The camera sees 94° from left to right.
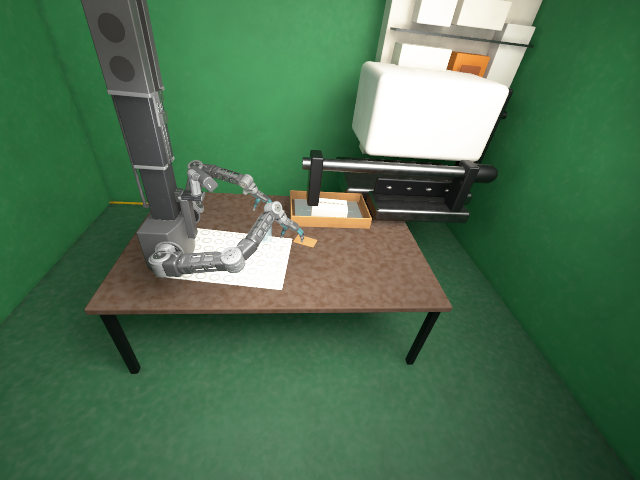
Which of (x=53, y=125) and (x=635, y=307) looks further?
(x=53, y=125)

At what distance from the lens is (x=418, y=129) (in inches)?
93.99

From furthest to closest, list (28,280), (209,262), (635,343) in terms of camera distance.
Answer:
(28,280), (635,343), (209,262)

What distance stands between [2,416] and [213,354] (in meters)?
1.194

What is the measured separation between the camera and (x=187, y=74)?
2.895 m

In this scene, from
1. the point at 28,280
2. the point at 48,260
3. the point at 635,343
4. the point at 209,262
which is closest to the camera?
the point at 209,262

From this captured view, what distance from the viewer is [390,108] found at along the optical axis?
2.269 metres

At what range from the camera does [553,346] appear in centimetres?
240.8

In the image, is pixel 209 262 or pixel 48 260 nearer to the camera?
pixel 209 262

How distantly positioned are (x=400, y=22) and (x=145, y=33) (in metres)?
2.323

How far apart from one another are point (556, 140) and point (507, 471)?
7.968ft

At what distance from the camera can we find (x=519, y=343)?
2576 millimetres

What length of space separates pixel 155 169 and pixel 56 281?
2.144 metres

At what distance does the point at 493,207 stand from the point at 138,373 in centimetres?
348.1

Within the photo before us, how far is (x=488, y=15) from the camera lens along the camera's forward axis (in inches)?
98.12

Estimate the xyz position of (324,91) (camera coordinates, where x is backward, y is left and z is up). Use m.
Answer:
(-3.099, -0.047, 1.543)

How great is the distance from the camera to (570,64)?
2.325 m

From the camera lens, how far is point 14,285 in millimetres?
2338

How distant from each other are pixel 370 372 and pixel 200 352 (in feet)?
4.173

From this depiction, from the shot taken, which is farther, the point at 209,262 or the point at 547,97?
the point at 547,97

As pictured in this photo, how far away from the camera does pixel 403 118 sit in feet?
7.623

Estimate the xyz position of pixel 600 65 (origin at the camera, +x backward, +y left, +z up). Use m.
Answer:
(-2.105, -1.979, 1.231)

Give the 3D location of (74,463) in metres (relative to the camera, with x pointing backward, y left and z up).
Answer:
(-1.628, 1.340, -1.220)
